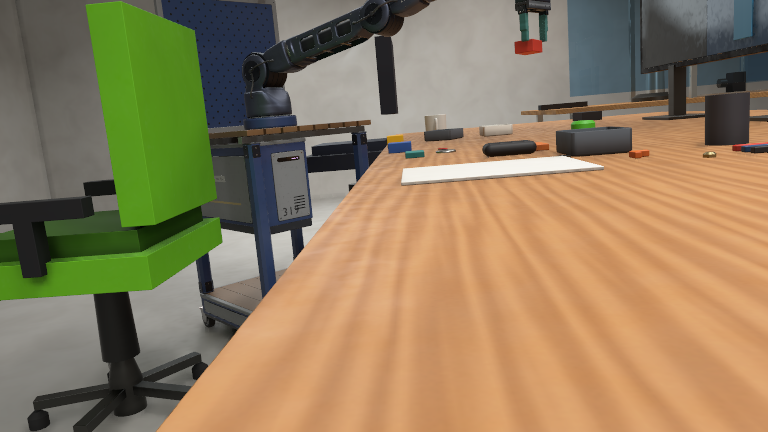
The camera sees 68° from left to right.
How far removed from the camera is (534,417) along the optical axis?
184 mm

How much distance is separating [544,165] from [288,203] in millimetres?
1360

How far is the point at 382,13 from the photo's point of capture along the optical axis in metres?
1.81

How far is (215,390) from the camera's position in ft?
0.73

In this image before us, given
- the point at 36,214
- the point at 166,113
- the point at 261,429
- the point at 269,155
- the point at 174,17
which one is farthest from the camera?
the point at 174,17

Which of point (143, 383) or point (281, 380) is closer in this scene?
point (281, 380)

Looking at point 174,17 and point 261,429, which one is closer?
point 261,429

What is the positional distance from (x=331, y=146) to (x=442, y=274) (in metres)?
2.63

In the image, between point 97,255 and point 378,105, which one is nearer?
point 97,255

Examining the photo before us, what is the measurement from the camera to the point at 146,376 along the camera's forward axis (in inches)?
72.64

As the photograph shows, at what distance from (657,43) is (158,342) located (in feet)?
8.00

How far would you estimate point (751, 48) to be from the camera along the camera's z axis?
1777 mm

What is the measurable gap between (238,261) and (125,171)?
2.37m

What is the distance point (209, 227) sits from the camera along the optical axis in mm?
1893

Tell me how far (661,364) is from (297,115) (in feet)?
21.16

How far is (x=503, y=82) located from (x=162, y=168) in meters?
5.30

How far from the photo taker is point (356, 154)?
7.614ft

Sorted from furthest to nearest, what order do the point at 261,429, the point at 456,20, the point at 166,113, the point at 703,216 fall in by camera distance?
the point at 456,20
the point at 166,113
the point at 703,216
the point at 261,429

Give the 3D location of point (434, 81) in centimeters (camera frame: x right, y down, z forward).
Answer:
(55.7, -148.2, 633.1)

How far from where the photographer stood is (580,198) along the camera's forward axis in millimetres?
595

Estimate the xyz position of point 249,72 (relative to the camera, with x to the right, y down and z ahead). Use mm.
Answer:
(-492, -525, 2100)

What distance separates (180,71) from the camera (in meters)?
1.71

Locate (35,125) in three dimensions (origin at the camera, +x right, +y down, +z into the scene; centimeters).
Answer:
(-398.8, -103.6, 657.4)
